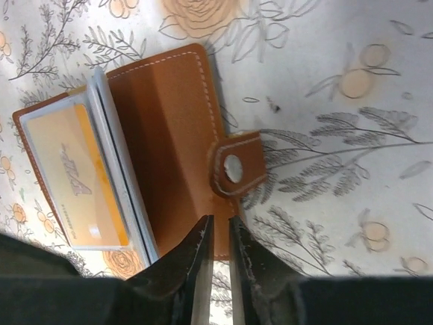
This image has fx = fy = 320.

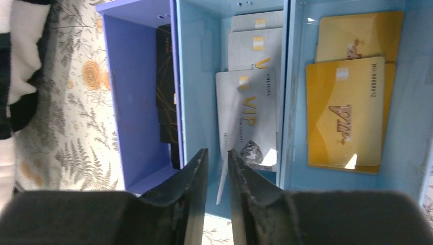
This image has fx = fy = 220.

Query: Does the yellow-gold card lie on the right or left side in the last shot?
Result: right
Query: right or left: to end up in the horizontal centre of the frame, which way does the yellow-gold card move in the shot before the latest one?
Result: right
